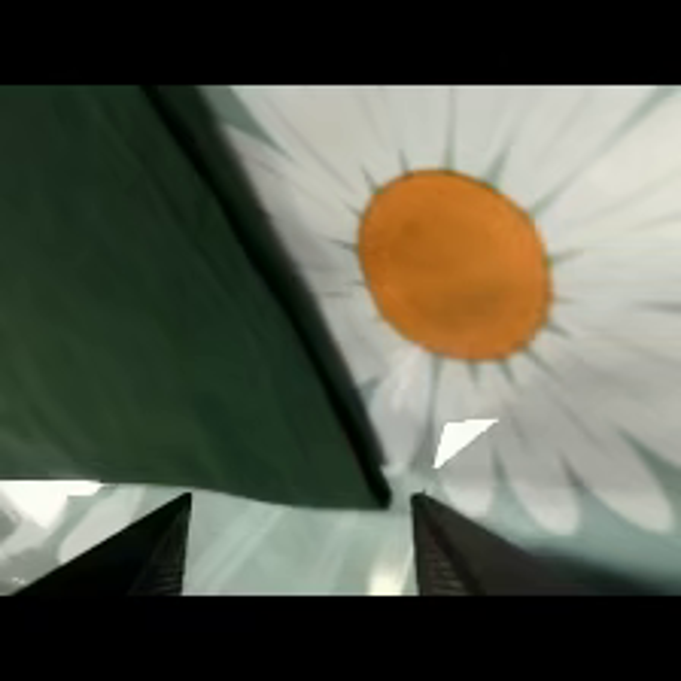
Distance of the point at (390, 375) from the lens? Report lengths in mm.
152
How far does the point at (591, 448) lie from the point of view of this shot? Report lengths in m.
0.132
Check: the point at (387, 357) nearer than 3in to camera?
no
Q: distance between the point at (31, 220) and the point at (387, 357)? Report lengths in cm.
11.0
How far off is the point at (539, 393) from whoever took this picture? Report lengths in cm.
13.2
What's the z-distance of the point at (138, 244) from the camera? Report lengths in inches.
6.9
